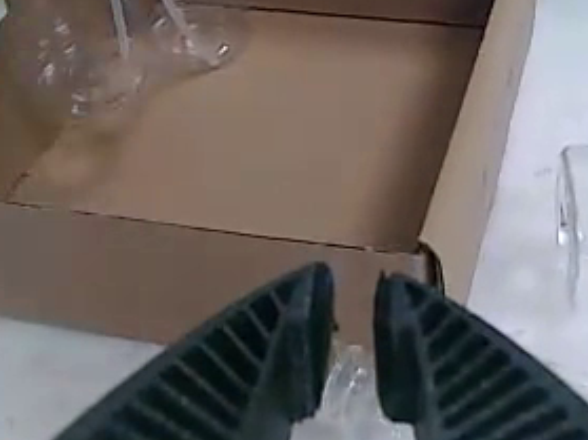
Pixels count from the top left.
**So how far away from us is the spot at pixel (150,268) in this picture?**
0.250 m.

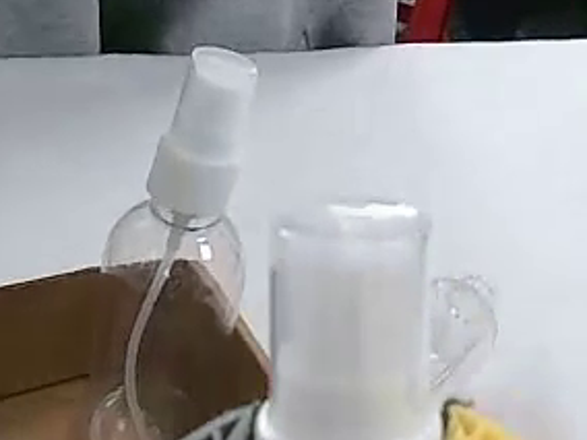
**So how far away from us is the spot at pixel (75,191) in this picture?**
0.440 m.

